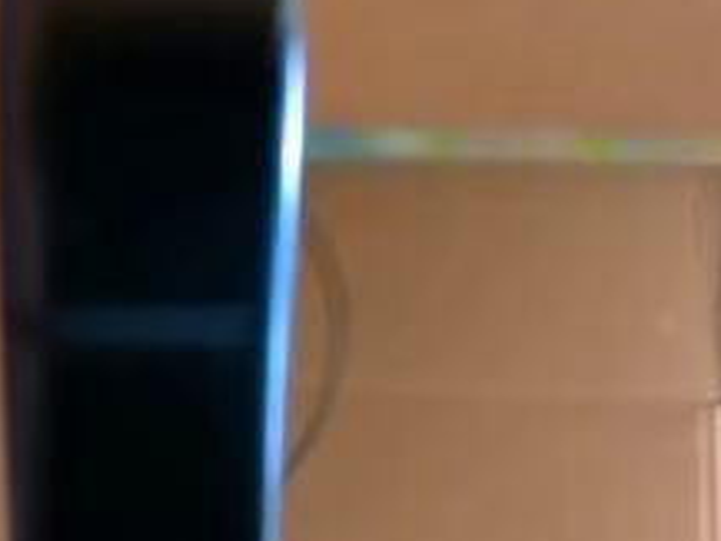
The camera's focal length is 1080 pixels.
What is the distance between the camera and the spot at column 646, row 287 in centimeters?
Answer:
99.7 cm
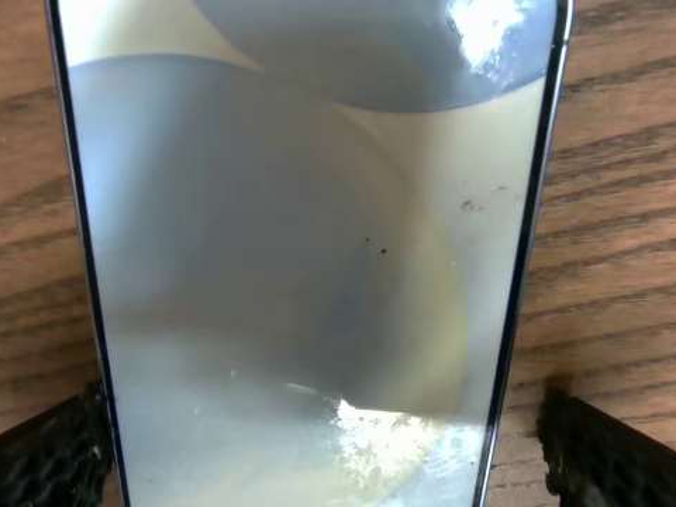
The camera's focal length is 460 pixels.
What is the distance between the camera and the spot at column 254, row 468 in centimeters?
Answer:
9.2 cm
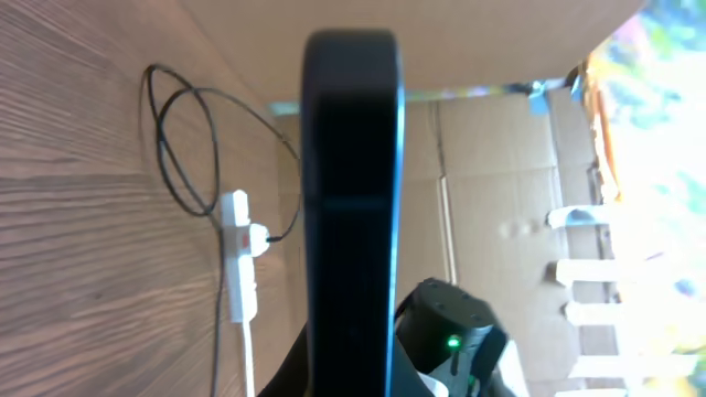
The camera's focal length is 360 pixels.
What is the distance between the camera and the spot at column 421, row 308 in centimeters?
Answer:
24.5 cm
